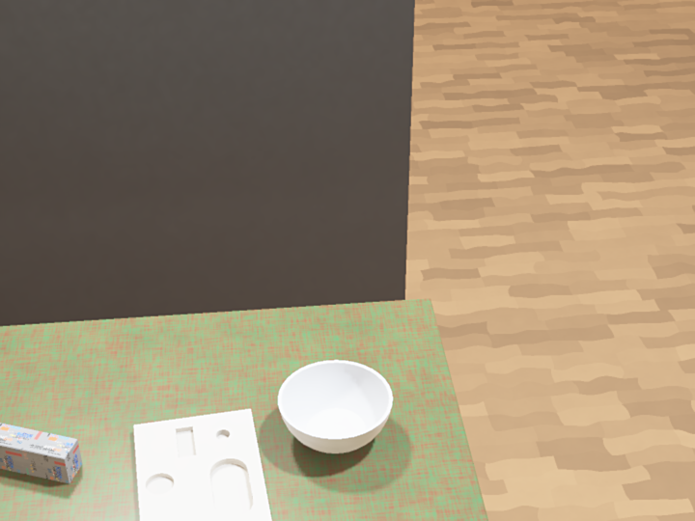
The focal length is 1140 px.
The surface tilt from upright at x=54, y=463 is 0°.
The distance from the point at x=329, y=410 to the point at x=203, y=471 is 15.1 cm.
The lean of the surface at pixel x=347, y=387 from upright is 31°.
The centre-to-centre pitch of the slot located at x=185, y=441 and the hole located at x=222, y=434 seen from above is 3.7 cm.
